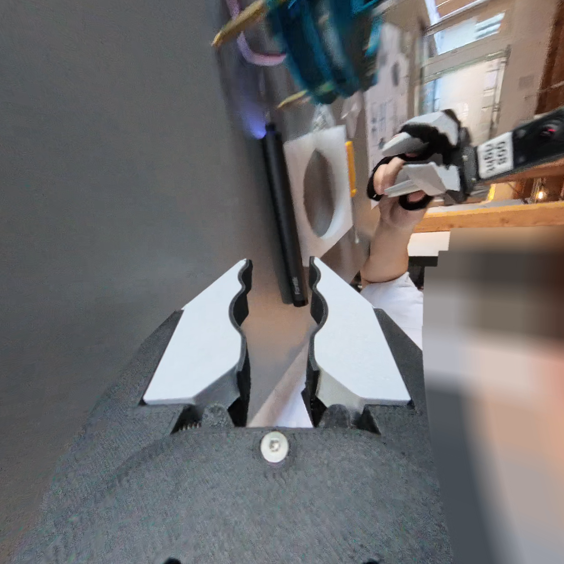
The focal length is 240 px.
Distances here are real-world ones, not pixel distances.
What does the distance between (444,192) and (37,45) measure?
294 mm

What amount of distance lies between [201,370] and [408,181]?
0.865ft

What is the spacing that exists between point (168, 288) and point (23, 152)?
7.7cm

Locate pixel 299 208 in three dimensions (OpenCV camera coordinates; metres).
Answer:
(0.017, -0.074, 0.238)

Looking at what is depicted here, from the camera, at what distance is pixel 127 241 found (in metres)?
0.117

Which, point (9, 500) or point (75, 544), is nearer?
point (75, 544)

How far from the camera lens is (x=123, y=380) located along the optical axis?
68mm

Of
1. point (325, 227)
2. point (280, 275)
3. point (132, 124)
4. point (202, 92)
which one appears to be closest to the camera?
point (132, 124)

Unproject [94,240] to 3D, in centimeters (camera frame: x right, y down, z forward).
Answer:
(-8.4, -1.8, 10.6)

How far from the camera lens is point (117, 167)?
0.363ft

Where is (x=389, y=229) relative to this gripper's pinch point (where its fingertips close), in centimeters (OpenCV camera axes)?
(18.0, -7.3, 24.2)

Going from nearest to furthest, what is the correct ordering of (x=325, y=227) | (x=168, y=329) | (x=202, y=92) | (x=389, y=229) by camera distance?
(x=168, y=329) → (x=202, y=92) → (x=325, y=227) → (x=389, y=229)

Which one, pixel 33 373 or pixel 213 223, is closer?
pixel 33 373

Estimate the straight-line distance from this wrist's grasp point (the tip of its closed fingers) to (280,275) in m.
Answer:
0.075

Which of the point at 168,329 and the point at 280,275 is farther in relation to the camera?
the point at 280,275

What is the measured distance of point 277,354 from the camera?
9.13 inches

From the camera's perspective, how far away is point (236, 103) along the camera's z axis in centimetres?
16.6

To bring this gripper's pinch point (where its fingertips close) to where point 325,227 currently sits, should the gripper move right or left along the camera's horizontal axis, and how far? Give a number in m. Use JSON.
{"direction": "right", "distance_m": 0.055}

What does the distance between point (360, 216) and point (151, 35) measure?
36.3 cm

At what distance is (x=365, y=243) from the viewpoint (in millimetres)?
454

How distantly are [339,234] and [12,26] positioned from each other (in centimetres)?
29.5

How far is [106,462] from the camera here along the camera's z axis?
0.169 feet

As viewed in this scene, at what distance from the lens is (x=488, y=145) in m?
0.272

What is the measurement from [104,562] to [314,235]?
25.8cm

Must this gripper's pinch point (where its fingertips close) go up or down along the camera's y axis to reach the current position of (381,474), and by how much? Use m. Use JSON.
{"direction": "down", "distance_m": 0.052}

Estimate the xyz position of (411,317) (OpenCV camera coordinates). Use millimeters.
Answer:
(221, 60, 404)

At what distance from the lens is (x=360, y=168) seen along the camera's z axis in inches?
15.68
